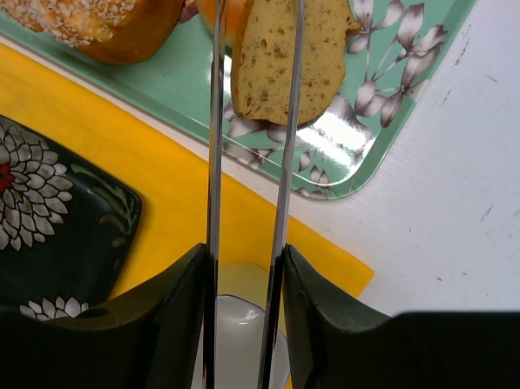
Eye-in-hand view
Query: Hit the black flowered plate at 59,219 sideways toward the nearest side edge of the frame. Which way is that, left or right?
Result: Left
Query: Suppose the picture is shown in a mirror. Does the black flowered plate at 59,219 then appear on the right?
Result: Yes
